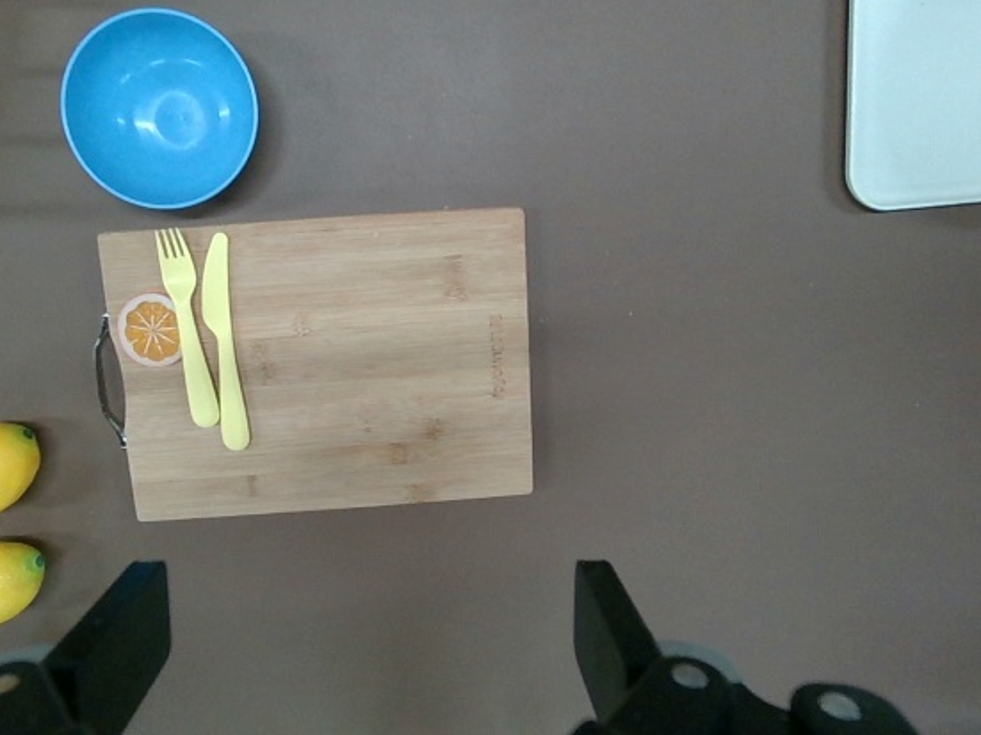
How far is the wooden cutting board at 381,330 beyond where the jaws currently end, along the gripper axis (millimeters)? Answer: Around 383 mm to go.
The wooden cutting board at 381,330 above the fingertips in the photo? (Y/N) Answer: Y.
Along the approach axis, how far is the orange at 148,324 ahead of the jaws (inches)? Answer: About 14.7 in, forward only.
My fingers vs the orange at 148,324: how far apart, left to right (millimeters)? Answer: Just about 198 mm to the left.
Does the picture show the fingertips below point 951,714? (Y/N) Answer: N.
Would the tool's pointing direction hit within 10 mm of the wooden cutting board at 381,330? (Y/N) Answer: N
